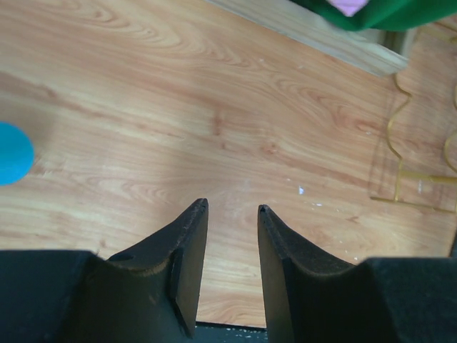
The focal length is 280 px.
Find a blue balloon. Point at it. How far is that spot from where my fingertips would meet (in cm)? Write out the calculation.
Where the fingertips would meet: at (231, 208), depth ≈ 14.9 cm
Blue balloon: at (16, 148), depth ≈ 32.7 cm
Forward = object depth − fingertip depth = 32.7 − 14.9 = 17.8 cm
Right of the fingertips ≈ -25.6 cm
Down from the fingertips ≈ -4.9 cm
Distance = √(forward² + right² + down²) = √(17.8² + (-25.6)² + (-4.9)²) = 31.6 cm
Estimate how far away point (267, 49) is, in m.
0.41
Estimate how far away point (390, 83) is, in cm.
48.3
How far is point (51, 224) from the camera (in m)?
0.34
